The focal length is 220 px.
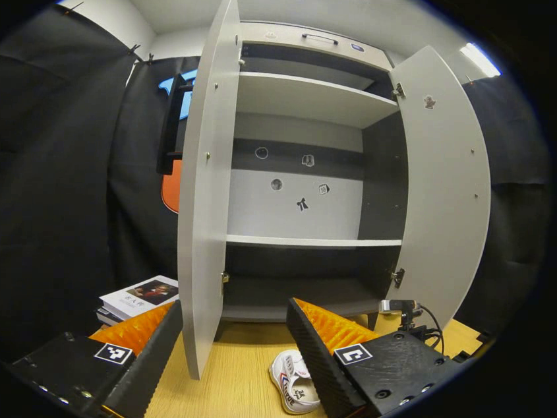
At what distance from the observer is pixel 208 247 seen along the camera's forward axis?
0.23 meters

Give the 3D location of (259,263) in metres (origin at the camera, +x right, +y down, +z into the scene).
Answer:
(-0.057, 0.197, 0.649)

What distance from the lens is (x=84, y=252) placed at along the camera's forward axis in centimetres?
55.7

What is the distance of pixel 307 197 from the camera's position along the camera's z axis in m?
0.69

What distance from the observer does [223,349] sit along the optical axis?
1.260 feet

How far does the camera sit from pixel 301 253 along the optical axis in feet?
2.18

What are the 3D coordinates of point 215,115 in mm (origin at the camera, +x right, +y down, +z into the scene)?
(-68, -124, 214)

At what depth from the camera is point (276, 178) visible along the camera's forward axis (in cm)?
68.0

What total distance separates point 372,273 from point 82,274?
107.1 centimetres

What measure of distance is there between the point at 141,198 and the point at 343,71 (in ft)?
3.19

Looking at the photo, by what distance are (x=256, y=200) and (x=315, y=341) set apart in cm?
60.3

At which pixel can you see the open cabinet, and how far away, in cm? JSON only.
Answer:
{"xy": [310, 171], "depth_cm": 69.2}

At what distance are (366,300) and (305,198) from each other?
1.324 feet

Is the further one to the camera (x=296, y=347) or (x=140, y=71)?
(x=140, y=71)

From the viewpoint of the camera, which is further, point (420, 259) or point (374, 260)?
point (374, 260)

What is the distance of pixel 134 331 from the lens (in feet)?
0.26

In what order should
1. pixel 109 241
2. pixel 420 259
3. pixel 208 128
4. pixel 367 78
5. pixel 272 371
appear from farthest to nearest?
pixel 109 241 → pixel 367 78 → pixel 420 259 → pixel 272 371 → pixel 208 128

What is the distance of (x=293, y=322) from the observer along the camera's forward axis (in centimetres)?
12.9
